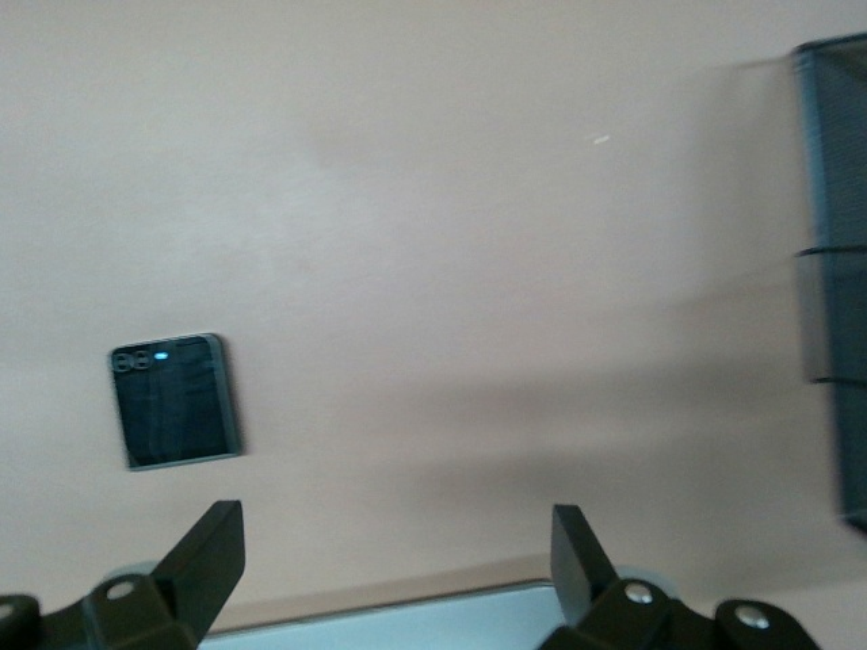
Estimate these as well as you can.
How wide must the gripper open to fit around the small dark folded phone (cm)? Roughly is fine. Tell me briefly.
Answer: 8 centimeters
